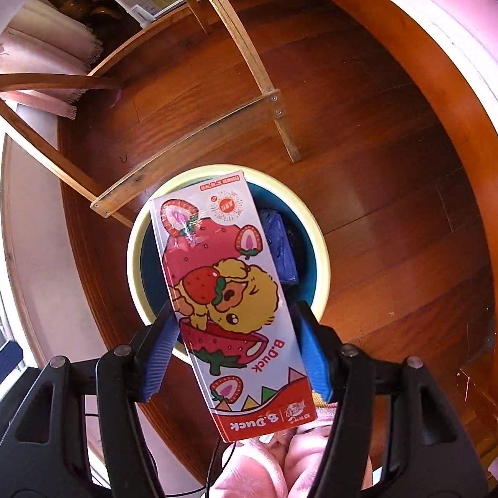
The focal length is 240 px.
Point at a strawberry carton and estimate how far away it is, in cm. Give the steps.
Pixel: (219, 270)
Opposite edges: (179, 325), (283, 294)
Span in the image = sqrt((283 - 179)**2 + (325 - 294)**2) = 109 px
Physical span ~ 5.3 cm
Distance from the camera = focal length * physical span / span in the image = 240 * 5.3 / 109 = 11.7 cm
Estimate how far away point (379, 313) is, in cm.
40.4
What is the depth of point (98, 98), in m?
0.61
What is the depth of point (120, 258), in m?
0.58
